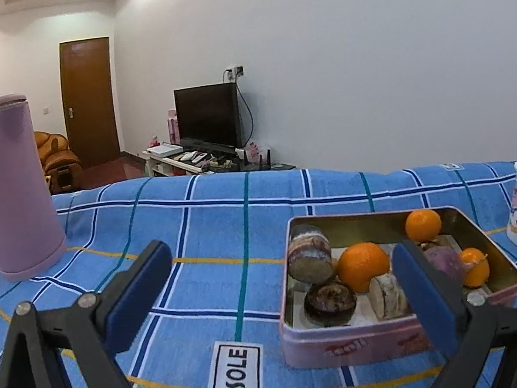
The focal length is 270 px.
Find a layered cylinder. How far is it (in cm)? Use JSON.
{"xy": [311, 253], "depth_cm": 20.1}
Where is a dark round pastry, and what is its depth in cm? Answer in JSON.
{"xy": [330, 298], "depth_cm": 18.9}
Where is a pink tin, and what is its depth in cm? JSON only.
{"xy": [376, 348], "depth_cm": 14.1}
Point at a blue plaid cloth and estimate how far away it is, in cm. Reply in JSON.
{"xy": [219, 218], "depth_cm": 32.3}
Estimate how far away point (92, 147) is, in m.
3.548
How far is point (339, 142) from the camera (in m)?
1.463
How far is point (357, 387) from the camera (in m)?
0.129
